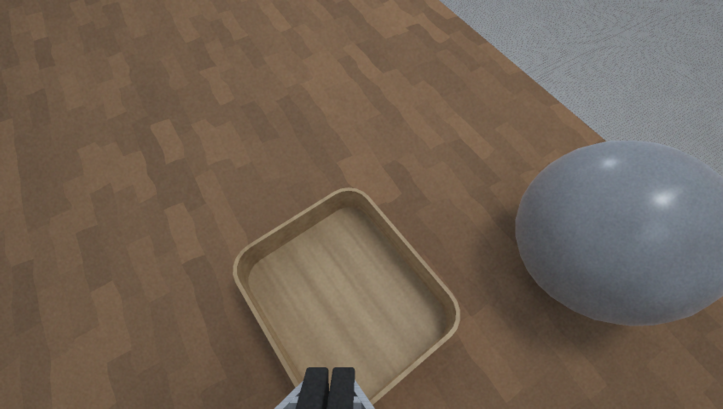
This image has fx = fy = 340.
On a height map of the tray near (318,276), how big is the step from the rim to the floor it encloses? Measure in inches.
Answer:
0.6
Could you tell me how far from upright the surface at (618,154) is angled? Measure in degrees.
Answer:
54
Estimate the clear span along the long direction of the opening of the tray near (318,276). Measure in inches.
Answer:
2.9
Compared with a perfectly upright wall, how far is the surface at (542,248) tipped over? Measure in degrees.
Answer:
12
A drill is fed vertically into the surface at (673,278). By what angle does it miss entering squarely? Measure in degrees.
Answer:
50
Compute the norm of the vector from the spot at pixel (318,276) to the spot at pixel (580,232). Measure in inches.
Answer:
4.0
